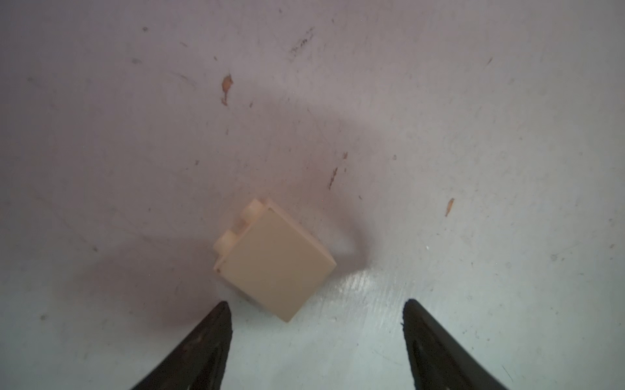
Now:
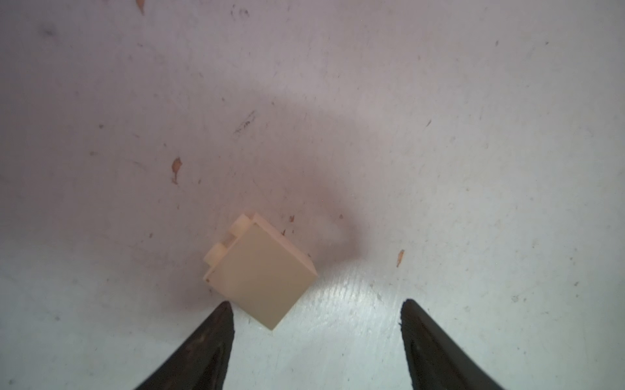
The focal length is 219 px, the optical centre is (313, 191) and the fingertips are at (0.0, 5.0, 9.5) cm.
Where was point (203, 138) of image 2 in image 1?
[257, 55]
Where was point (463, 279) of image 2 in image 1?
[507, 234]
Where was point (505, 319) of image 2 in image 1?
[542, 278]
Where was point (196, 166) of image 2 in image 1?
[247, 87]
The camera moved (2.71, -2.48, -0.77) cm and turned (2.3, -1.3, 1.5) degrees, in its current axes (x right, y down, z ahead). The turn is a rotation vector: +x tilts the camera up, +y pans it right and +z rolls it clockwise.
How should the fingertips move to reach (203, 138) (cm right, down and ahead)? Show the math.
Match in image 1: (257, 55)
Lens distortion: small
Corrected for the turn = (257, 55) rotated by (-2.3, 1.3, -1.5) degrees = (260, 69)
Shift in y = 69 - 138 = -69 px
Pixels from centre = 69 - 191 = -122 px
Depth = (focal length * move down - pixels from centre * move ahead) / shift = (219 * (-2.48) - (-122) * (-0.77)) / (-69) = (-543.12 - 93.94) / (-69) = -637.06 / (-69) = 9.2 cm
Right of the camera = (x - centre x) * depth / focal length = (203 - 313) * 9.2 / 219 = -4.6 cm
Down from the camera = (y - centre y) * depth / focal length = (138 - 191) * 9.2 / 219 = -2.2 cm
From the fingertips = (right, down, depth) - fingertips = (-4.6, -2.2, 9.2) - (0.0, 5.0, 9.5) = (-4.6, -7.2, -0.3) cm
Between the fingers? no
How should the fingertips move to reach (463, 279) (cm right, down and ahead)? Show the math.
Match in image 1: (507, 234)
Lens distortion: small
Corrected for the turn = (507, 234) rotated by (-2.3, 1.3, -1.5) degrees = (519, 239)
Shift in x = 519 - 463 = 56 px
Pixels from centre = 519 - 313 = 206 px
Depth = (focal length * move right - pixels from centre * move ahead) / shift = (219 * 2.71 - 206 * (-0.77)) / 56 = (593.49 - (-158.62)) / 56 = 752.11 / 56 = 13.4 cm
Right of the camera: about 9.2 cm
Down from the camera: about 5.0 cm
From the fingertips = (right, down, depth) - fingertips = (9.2, 5.0, 13.4) - (0.0, 5.0, 9.5) = (9.2, 0.0, 3.9) cm
Between the fingers? no
